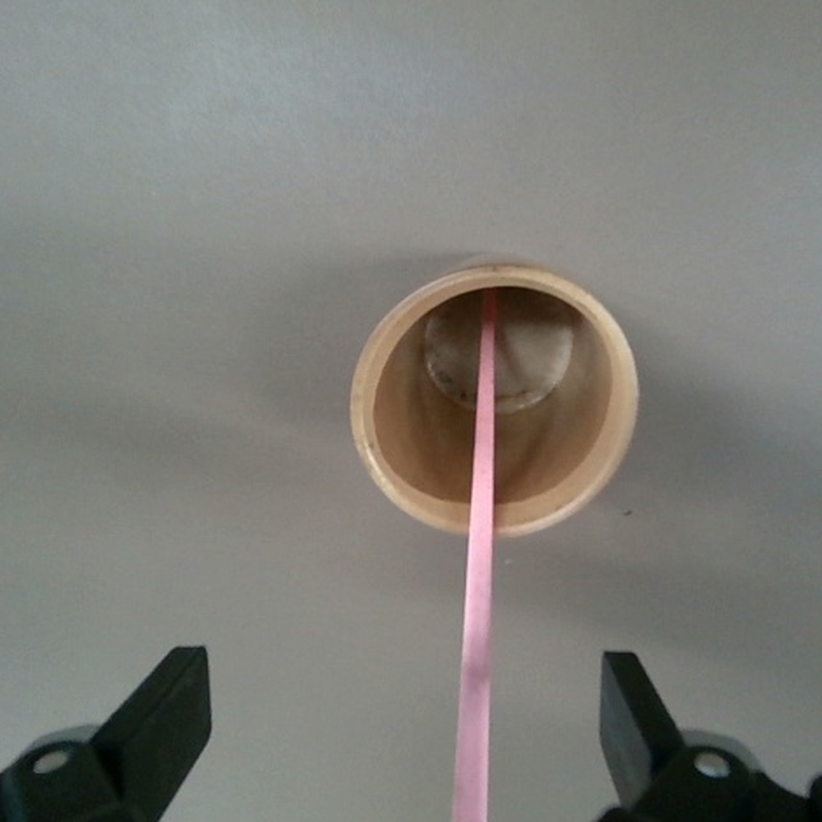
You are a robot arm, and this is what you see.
What's the lateral misalignment of the brown cup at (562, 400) relative to the jaws? Roughly is fine. -> 6 cm to the right
What's the along-axis gap between the gripper tips and the brown cup? Roughly is fine. -> 13 cm
Would the jaws have to travel up or down in the wrist-cam image to be aimed directly at the brown cup? -> Up
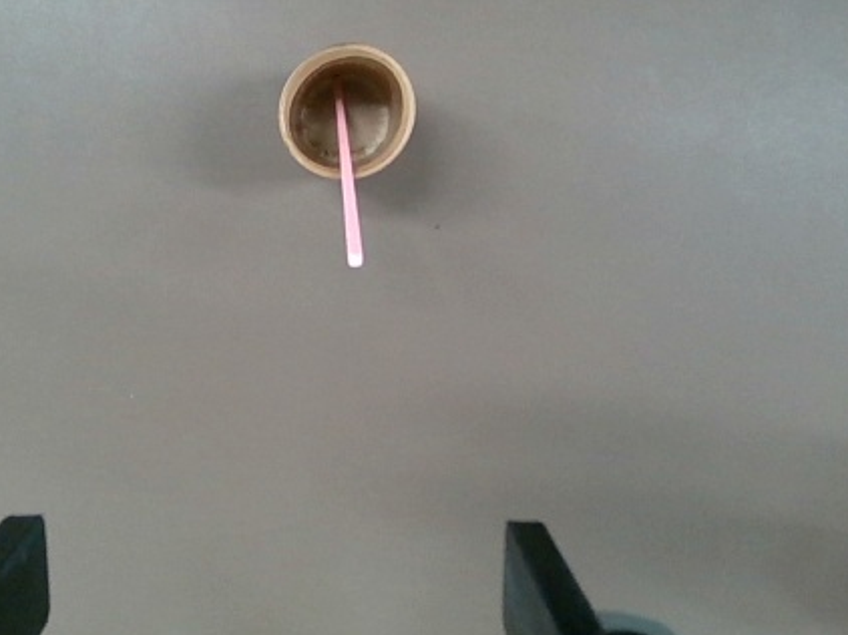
What's the lateral misalignment of the pink chopstick relative to the jaws? Roughly is fine. -> 2 cm to the right
What's the along-axis gap between the gripper tips and the pink chopstick? Roughly is fine. -> 36 cm
Would the jaws have to travel up or down in the wrist-cam image to be aimed directly at the pink chopstick? -> Up
